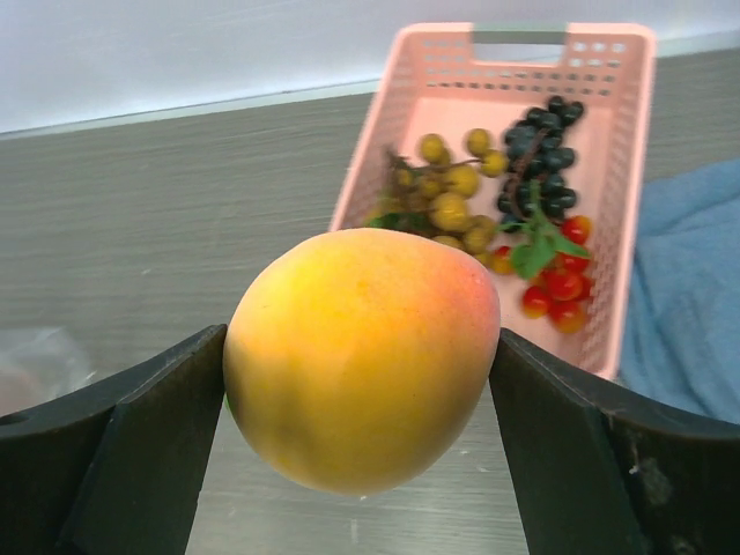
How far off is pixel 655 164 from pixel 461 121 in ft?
0.587

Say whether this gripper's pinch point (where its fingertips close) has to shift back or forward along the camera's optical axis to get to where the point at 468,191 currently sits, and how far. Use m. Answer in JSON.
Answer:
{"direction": "forward", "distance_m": 0.180}

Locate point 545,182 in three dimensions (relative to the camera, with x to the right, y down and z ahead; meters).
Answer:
(0.149, -0.082, 0.370)

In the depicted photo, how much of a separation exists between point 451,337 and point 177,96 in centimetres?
58.1

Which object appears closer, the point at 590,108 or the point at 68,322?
the point at 590,108

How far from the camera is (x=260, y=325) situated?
119 mm

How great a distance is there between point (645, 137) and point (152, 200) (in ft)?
1.705

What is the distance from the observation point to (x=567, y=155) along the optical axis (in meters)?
0.381

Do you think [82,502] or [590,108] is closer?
[82,502]

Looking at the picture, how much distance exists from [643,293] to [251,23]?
1.489 feet

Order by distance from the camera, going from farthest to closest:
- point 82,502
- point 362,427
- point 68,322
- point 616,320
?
point 68,322 > point 616,320 > point 362,427 > point 82,502

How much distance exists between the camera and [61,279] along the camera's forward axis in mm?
519

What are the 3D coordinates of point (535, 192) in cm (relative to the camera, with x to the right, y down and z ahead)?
(12.7, -6.7, 33.4)

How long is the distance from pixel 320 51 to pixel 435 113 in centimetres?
14.8

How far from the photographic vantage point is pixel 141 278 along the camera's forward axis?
49.1 centimetres

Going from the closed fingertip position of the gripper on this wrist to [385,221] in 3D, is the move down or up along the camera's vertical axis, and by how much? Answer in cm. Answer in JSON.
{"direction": "up", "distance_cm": 6.3}

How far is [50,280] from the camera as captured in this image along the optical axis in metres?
0.523

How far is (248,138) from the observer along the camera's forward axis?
526 mm

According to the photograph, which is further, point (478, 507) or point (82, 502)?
point (478, 507)

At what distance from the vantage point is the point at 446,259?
0.131 metres

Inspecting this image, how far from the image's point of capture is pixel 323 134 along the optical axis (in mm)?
501

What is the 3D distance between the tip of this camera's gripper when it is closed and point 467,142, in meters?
0.244

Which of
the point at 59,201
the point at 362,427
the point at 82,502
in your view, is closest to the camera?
the point at 82,502

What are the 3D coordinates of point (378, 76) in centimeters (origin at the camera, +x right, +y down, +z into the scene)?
(1.7, -23.4, 51.4)

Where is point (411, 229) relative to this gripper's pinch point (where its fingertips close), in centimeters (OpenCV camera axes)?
(3.7, -5.7, 18.4)

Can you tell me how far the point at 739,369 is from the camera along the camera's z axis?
0.979ft

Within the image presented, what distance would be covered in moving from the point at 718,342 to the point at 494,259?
0.541 feet
